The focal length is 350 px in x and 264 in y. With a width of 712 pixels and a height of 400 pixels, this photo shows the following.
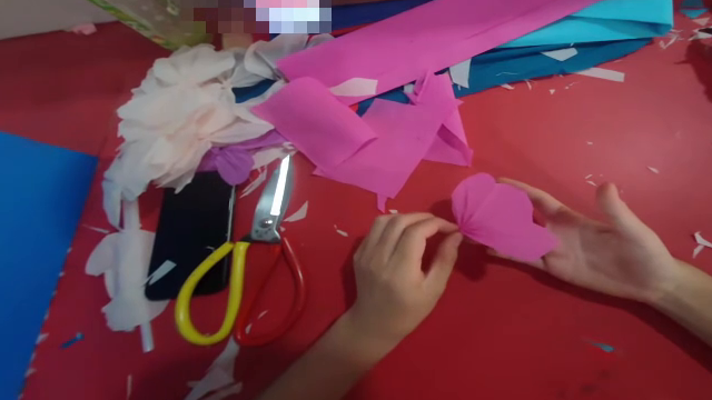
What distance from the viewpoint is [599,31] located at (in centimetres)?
28.5

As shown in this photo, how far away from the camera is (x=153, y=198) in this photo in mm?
437

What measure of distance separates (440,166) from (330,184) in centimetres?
11.3

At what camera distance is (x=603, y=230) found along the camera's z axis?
0.745 ft

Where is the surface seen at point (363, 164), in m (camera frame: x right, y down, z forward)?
(0.008, -0.048, 0.361)

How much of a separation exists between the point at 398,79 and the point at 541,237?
0.846 ft

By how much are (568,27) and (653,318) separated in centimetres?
36.3

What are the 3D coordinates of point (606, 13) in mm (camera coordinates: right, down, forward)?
(257, -253, 271)

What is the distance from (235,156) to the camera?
1.307ft

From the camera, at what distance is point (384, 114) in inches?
14.20

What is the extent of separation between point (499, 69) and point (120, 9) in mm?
410

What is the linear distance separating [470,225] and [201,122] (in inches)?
12.09

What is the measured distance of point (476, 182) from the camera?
26.3 centimetres

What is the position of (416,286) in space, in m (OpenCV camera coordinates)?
(0.044, 0.077, 0.264)

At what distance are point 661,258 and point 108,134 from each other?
0.592 meters

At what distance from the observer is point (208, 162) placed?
410 mm

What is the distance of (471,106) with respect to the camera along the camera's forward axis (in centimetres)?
33.4

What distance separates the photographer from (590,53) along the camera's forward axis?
0.983ft
